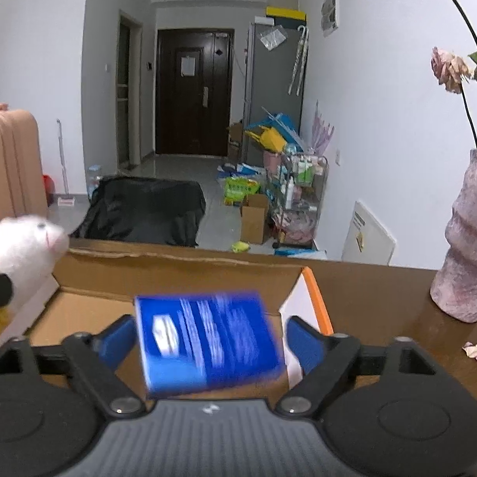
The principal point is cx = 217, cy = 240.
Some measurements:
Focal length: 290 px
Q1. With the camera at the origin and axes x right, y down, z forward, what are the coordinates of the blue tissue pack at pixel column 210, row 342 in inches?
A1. 0.0, 1.6, 4.8

